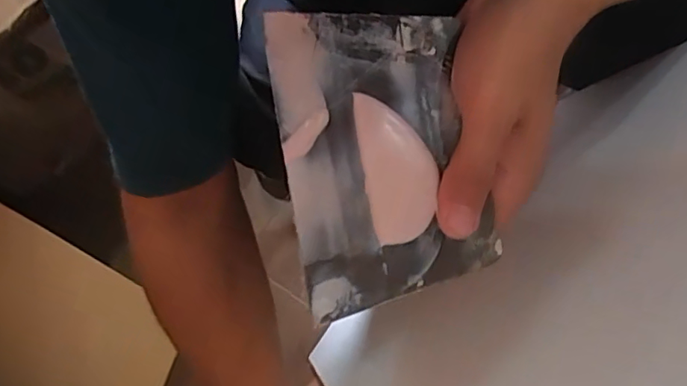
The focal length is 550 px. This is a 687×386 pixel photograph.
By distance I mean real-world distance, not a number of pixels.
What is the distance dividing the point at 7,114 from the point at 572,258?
22.98 inches

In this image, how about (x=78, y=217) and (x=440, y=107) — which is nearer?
(x=440, y=107)

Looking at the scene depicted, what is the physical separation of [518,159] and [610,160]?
0.345ft

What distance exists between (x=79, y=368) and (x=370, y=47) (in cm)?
58.8

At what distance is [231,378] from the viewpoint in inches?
16.16

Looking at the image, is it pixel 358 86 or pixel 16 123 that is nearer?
pixel 358 86

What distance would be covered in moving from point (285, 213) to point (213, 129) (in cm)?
38.8

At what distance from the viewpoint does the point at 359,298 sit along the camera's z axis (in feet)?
0.829

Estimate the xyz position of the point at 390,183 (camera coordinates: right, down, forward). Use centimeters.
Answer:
(2.2, -0.5, 25.6)

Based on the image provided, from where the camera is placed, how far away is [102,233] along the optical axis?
0.765 m

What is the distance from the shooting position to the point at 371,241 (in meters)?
0.253

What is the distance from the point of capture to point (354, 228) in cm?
25.3

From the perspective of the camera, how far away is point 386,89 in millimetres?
257

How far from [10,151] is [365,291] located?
0.521 meters

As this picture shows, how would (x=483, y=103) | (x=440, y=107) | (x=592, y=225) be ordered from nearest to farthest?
(x=483, y=103)
(x=440, y=107)
(x=592, y=225)

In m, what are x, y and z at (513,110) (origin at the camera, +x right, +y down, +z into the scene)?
(0.074, -0.036, 0.234)

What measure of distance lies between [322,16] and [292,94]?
4.0cm

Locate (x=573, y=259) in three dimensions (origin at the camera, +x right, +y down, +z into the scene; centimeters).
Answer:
(12.3, 3.5, 28.9)

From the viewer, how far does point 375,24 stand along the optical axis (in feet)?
0.847

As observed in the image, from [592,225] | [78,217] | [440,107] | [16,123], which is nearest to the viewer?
[440,107]

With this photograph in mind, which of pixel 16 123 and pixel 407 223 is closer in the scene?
pixel 407 223

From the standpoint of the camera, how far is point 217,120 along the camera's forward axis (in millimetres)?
342

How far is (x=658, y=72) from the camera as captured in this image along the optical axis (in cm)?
33.4
